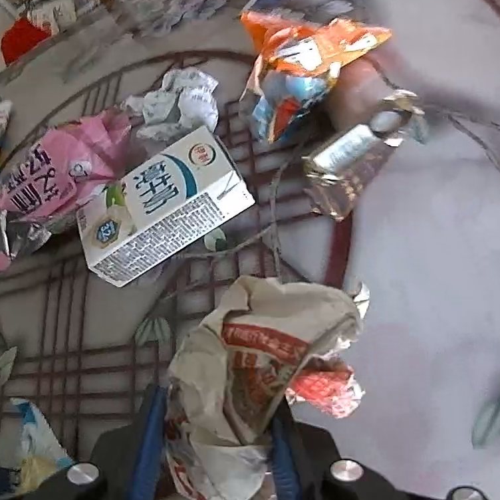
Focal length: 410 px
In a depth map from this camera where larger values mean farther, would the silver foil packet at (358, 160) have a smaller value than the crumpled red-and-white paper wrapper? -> No
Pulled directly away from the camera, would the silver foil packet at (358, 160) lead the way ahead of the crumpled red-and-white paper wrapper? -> Yes
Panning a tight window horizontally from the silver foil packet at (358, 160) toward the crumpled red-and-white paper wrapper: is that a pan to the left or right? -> Left
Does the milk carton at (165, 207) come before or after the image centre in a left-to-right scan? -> Before
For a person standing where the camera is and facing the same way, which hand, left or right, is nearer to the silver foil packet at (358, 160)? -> Right
